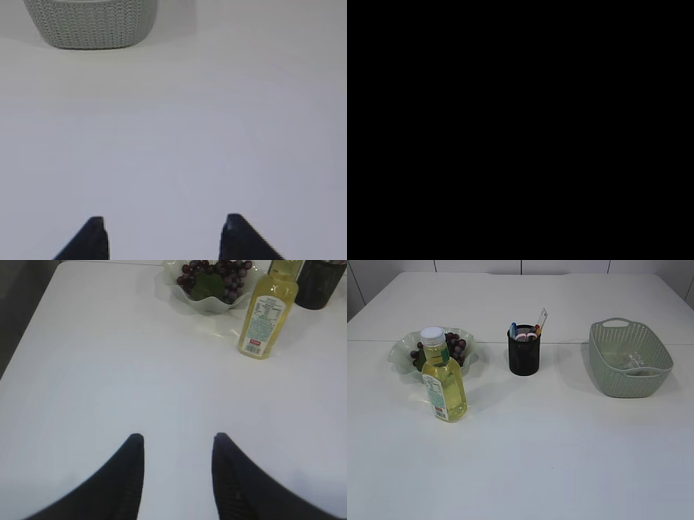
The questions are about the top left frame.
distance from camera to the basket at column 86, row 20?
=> Around 45.4 cm.
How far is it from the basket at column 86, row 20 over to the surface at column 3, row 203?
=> Around 21.5 cm.
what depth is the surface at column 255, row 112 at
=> Around 44.3 cm.
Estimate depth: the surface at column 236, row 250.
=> Around 9.7 cm.
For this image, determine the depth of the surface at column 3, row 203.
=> Around 36.5 cm.
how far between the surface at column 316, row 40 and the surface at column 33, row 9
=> Around 34.0 cm.
